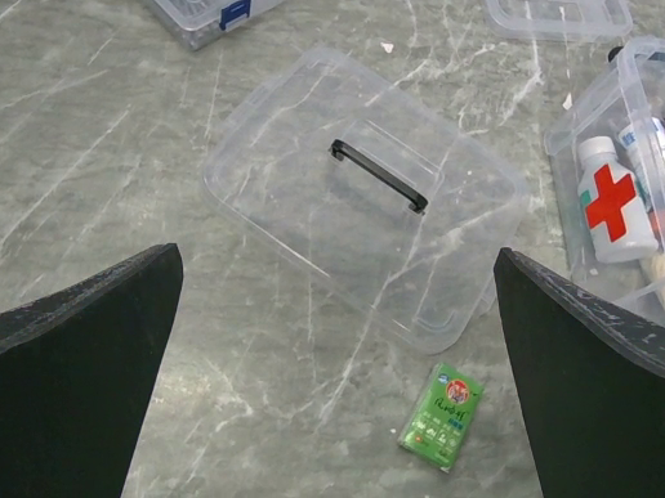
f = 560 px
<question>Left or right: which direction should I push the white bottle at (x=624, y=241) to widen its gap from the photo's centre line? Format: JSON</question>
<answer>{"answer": "right"}</answer>
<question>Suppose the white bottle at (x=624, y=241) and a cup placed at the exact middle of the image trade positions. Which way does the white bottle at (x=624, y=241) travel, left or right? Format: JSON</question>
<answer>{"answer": "left"}</answer>
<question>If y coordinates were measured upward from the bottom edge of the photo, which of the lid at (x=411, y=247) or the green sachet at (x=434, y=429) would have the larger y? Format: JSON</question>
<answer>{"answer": "the lid"}</answer>
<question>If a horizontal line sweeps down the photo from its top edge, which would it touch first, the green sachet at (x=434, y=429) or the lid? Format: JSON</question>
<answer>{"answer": "the lid"}</answer>
